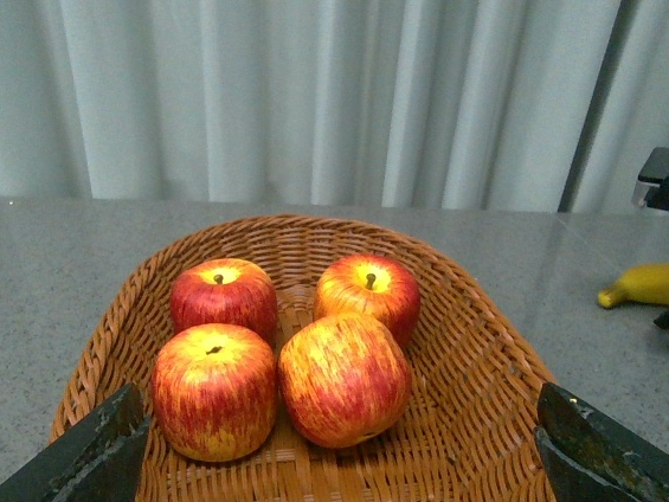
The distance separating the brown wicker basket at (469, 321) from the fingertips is 0.227 metres.
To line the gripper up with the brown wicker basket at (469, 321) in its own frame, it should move 0.107 metres right and 0.099 metres down.
